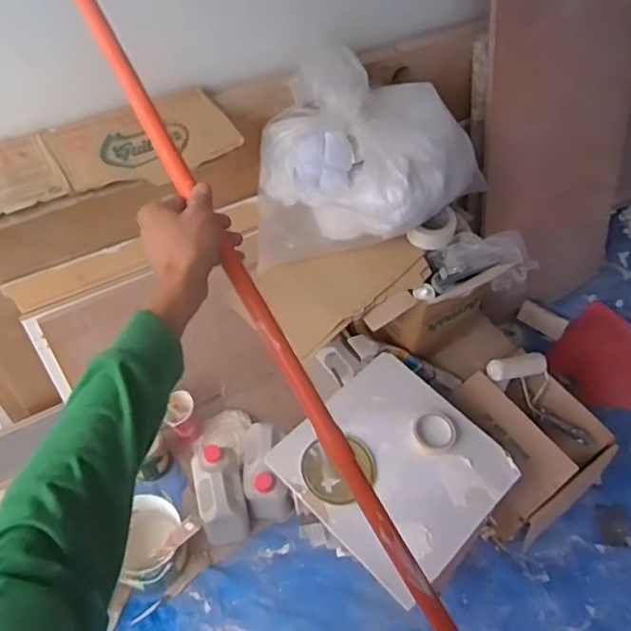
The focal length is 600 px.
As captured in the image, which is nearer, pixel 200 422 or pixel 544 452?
pixel 544 452

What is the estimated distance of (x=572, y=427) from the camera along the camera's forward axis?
1594 mm

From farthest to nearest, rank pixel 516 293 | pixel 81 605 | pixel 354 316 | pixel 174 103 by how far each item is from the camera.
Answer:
pixel 516 293 → pixel 354 316 → pixel 174 103 → pixel 81 605

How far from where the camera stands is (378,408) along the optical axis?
4.470 ft

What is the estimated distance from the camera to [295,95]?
52.22 inches

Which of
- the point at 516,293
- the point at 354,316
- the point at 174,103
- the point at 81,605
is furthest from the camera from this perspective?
the point at 516,293

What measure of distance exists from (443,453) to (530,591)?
0.500m

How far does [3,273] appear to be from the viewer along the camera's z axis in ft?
4.176

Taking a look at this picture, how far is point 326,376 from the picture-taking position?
1.630 metres

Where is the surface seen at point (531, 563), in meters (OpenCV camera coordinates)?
(0.560, 0.642, 1.561)

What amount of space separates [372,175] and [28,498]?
1.037m

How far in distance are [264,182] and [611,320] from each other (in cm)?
131.5

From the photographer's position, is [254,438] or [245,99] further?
[254,438]

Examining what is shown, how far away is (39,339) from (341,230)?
2.427 feet

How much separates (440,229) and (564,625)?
1.034m

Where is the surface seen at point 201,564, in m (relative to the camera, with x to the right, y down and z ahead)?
(-0.284, 0.625, 1.508)

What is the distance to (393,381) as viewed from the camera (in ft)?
4.574

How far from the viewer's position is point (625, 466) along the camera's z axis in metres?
1.811

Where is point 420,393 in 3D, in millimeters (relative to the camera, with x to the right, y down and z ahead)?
(244, 182, 1400)

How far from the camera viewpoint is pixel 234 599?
148.8 cm

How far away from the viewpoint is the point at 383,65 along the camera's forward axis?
1.504m

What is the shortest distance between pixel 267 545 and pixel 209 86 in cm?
112.9

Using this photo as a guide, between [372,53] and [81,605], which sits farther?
[372,53]
